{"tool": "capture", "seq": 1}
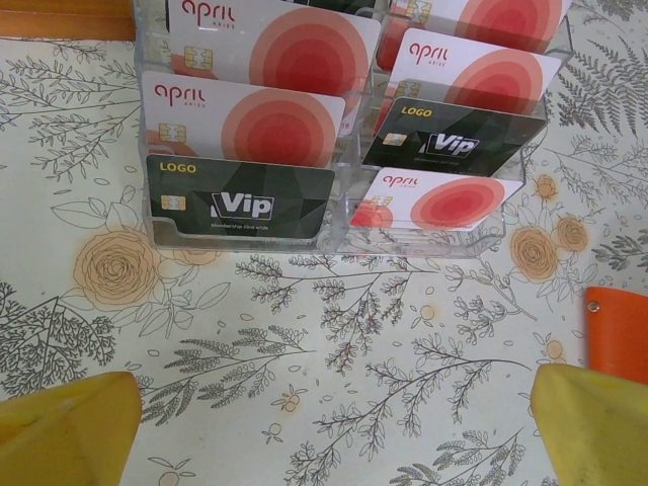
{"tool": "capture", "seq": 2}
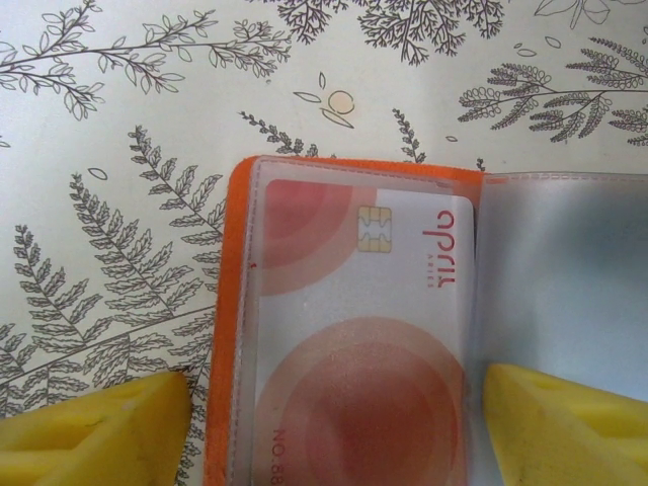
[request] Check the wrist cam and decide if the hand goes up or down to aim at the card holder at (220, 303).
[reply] up
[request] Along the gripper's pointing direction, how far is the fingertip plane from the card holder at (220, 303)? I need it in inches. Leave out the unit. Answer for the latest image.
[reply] 0.3
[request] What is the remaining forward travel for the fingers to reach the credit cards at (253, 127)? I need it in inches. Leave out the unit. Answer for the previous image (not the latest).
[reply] 4.5
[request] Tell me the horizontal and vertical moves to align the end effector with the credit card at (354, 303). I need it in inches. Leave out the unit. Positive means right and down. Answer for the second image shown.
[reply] 0.2, -0.7
